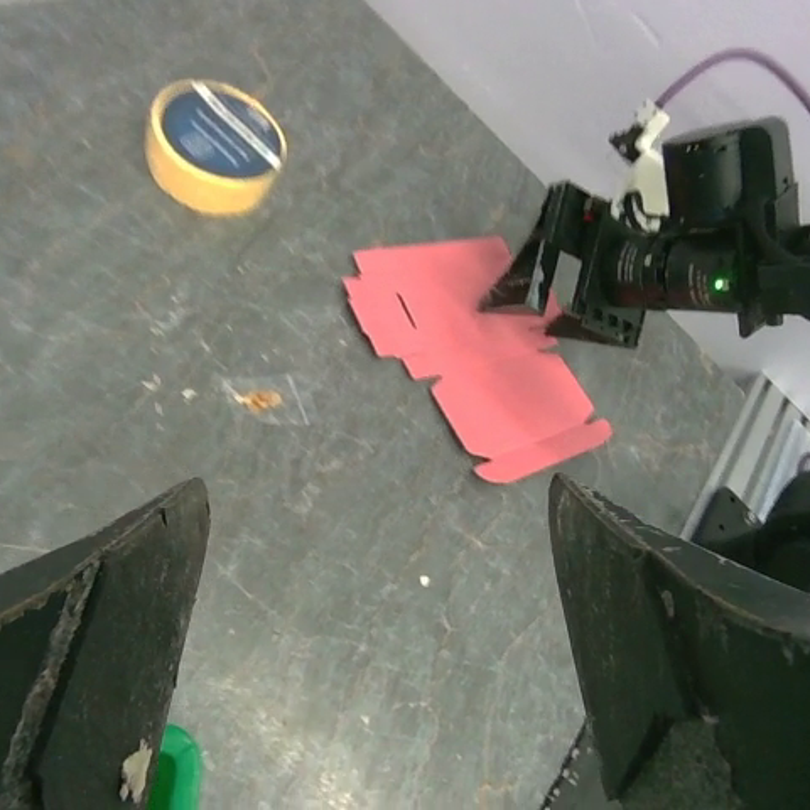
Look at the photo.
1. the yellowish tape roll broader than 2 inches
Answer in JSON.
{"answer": true}
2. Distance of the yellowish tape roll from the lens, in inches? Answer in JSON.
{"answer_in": 19.6}
